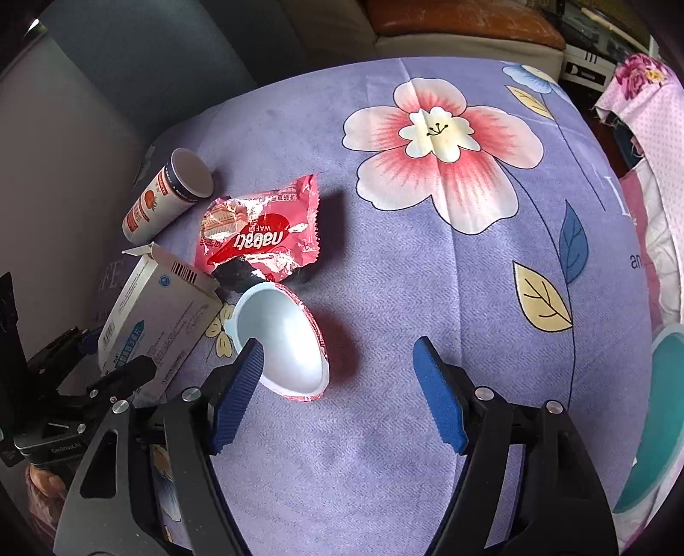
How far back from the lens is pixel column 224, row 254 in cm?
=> approximately 16.9 cm
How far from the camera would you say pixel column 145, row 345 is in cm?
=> approximately 15.3 cm
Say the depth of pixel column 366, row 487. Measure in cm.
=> approximately 11.9 cm
